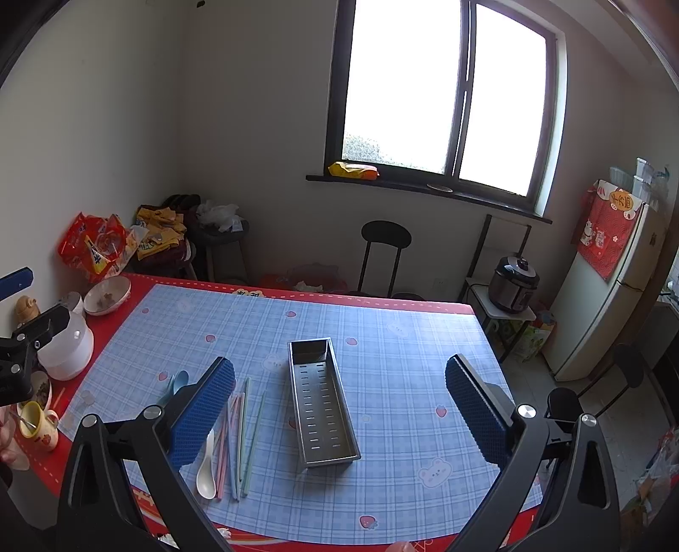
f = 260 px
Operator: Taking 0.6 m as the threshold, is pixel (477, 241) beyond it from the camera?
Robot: yes
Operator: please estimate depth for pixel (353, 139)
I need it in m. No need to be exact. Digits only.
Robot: 1.26
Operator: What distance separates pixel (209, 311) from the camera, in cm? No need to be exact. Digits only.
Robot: 67
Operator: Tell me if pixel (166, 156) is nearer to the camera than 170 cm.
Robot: yes
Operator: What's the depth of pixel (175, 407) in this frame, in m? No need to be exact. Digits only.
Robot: 0.07
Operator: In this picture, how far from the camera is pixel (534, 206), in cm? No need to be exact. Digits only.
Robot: 136
